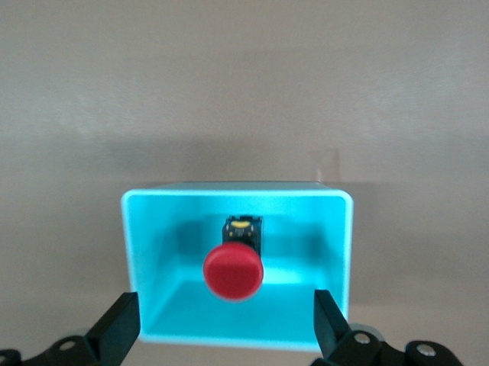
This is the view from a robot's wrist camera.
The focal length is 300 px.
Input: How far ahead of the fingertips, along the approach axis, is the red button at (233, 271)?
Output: Looking down the gripper's axis, the fingertips are behind the red button at (233, 271) by 1.8 cm.
